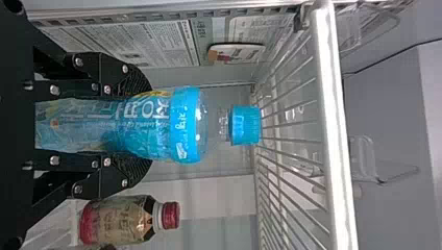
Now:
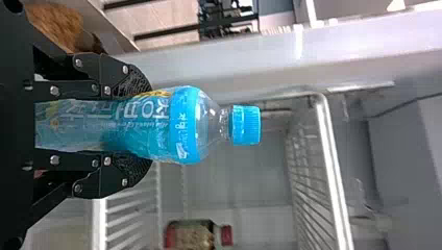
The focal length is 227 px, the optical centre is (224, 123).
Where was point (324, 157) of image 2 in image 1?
[324, 100]
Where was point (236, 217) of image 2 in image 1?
[184, 190]
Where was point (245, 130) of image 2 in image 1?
moved
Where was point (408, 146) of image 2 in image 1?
[391, 105]
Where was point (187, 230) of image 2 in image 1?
[115, 212]
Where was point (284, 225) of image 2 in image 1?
[242, 197]
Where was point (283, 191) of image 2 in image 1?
[243, 158]
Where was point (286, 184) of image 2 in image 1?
[247, 151]
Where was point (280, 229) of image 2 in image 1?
[238, 202]
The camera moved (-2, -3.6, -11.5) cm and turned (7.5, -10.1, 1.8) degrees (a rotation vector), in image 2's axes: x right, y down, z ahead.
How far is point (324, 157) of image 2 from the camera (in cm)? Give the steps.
Same point in image 1: (324, 100)
Lens distortion: small
Corrected for the turn = (324, 100) rotated by (-7.5, 10.1, -1.8) degrees = (375, 125)
Disparity in x = 375 − 324 = 51 px
Pixels from centre = 375 − 224 = 151 px
Depth = (focal length × move right − pixels from centre × move ahead) / disparity = (227 × (-2) − 151 × (-11.5)) / 51 = (-454 − (-1736.5)) / 51 = 1282.5 / 51 = 25.1 cm
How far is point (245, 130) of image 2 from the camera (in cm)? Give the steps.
Same point in image 1: it moved, so can't triangulate
Depth ≈ 17.5 cm
